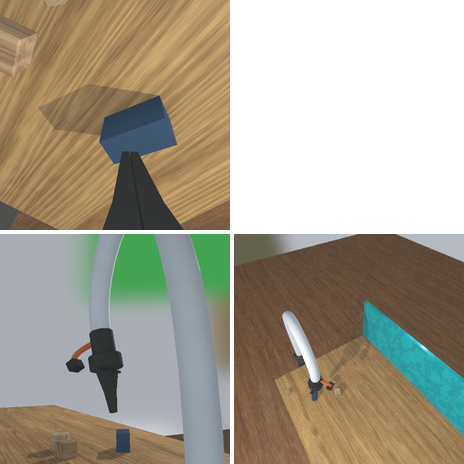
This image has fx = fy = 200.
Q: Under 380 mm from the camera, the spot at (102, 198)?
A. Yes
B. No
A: A.
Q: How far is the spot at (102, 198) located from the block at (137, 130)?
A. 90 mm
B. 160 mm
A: B.
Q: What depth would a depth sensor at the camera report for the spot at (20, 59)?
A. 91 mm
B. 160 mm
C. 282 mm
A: B.
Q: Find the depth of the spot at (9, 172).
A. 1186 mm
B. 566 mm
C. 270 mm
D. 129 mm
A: C.
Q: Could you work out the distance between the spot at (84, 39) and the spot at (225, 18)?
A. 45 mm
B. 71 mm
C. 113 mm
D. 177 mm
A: C.
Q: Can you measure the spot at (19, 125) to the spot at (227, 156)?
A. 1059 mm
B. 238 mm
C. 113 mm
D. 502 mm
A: B.
